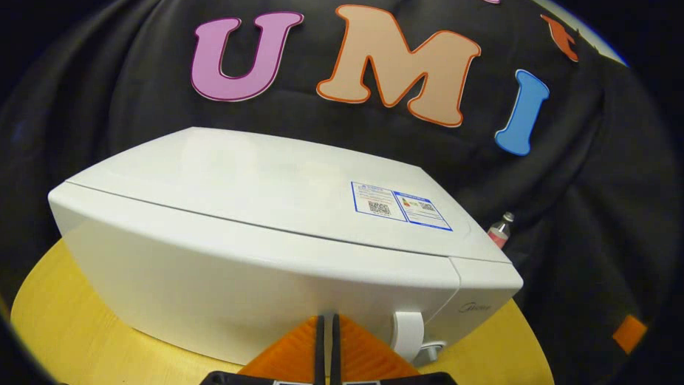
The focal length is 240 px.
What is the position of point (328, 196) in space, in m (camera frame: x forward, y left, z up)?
(0.180, 0.010, -0.004)

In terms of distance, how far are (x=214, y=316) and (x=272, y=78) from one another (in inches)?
21.60

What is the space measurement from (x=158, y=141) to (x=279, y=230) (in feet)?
0.798

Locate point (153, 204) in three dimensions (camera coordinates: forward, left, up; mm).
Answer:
(115, 120, -4)

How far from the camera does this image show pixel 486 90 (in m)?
0.469

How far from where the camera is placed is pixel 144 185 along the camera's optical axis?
5.17 inches

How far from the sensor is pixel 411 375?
0.218ft

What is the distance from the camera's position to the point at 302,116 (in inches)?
20.75

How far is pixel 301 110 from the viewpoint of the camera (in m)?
0.520

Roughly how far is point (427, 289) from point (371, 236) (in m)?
0.050

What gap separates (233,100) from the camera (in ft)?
1.699

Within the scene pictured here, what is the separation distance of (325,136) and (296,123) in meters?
0.078

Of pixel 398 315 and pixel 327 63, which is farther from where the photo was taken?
pixel 327 63

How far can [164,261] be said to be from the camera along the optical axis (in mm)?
103

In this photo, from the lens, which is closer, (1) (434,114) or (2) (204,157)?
(2) (204,157)

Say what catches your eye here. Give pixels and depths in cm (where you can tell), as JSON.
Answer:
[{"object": "yellow wooden table", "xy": [78, 347]}, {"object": "small bottle", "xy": [500, 230], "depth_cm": 47.2}, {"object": "white door handle", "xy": [408, 332], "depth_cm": 11.7}]

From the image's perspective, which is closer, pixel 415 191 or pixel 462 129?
pixel 415 191

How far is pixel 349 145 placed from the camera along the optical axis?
553 millimetres
